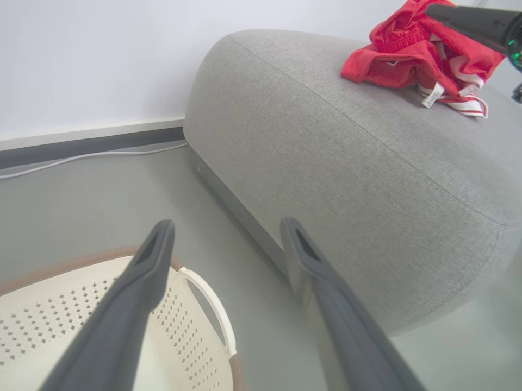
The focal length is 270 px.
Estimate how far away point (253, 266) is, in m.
0.559
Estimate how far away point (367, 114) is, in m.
0.342
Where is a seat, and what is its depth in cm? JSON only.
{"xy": [347, 151], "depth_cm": 33.8}
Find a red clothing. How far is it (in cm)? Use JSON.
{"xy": [406, 54], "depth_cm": 34.2}
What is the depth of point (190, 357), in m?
0.348
